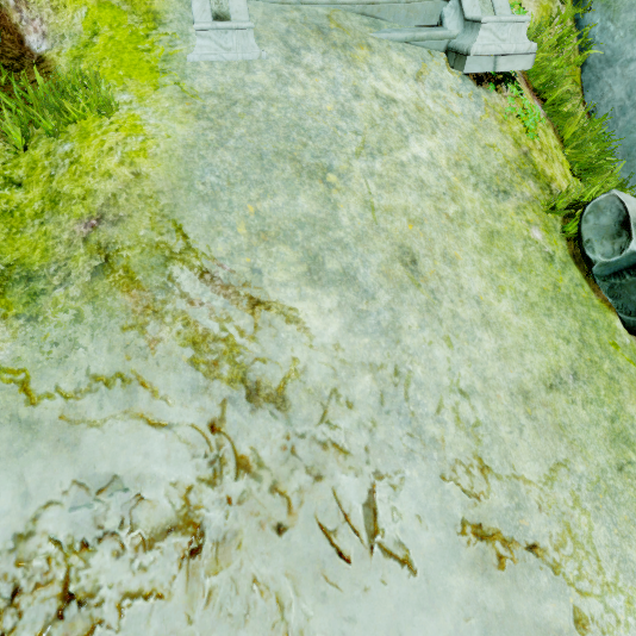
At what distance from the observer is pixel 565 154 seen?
422 cm

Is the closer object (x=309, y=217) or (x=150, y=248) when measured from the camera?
(x=150, y=248)

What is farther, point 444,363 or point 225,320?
point 444,363

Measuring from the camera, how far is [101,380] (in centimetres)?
217

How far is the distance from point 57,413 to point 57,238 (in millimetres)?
1102

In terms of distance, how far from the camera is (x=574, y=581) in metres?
2.42

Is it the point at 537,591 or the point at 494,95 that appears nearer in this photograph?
the point at 537,591

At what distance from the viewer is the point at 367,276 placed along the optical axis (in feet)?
8.99

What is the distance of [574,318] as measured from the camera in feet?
11.0

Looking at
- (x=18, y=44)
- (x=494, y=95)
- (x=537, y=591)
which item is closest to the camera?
(x=537, y=591)

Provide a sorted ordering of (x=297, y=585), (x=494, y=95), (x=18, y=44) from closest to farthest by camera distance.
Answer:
(x=297, y=585), (x=18, y=44), (x=494, y=95)

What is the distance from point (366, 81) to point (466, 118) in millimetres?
1053

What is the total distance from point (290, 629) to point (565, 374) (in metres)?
2.65

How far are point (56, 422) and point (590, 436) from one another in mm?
3640

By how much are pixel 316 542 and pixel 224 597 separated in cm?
56

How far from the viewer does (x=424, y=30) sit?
393cm

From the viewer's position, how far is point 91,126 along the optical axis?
2659 mm

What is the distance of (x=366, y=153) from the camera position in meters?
3.15

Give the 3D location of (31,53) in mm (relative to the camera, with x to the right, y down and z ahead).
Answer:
(-2400, -2210, 3150)

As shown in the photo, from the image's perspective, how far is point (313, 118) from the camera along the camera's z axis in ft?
10.3

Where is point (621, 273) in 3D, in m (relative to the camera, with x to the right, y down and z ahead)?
(2.56, -0.37, 3.37)

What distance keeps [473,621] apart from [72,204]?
352cm

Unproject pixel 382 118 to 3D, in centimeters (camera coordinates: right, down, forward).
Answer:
(55, -172, 338)
